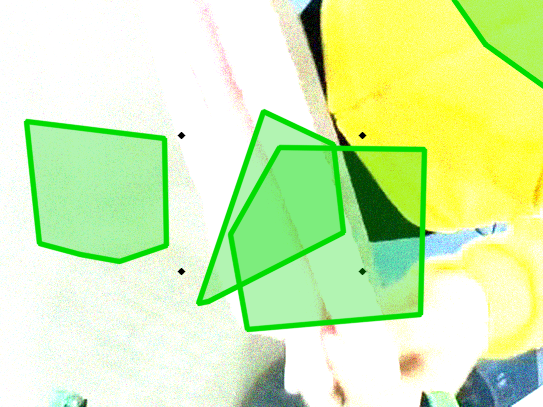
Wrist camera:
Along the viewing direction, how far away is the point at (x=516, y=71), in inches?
Around 19.0 inches.

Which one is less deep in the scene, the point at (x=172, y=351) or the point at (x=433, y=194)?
I'd say the point at (x=172, y=351).

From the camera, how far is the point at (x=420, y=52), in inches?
About 22.4 inches.

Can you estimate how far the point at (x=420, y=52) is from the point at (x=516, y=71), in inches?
About 4.4 inches, straight-line.

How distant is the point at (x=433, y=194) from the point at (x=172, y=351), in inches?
My estimate is 14.0 inches.

